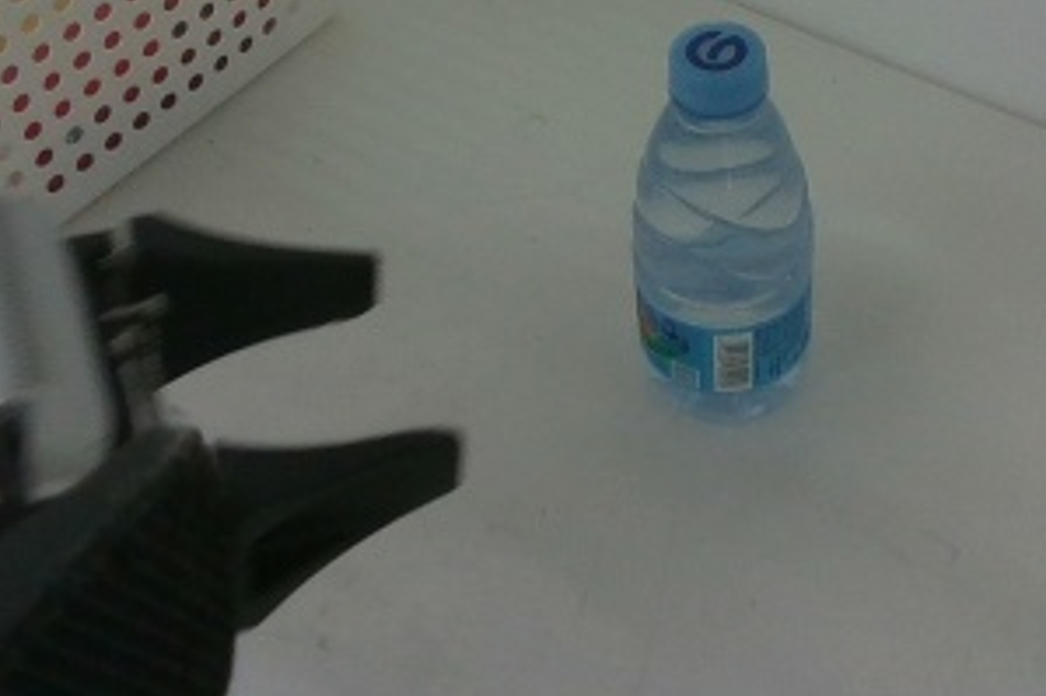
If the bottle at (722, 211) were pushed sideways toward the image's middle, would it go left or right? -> Left
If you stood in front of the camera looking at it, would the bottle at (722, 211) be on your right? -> No
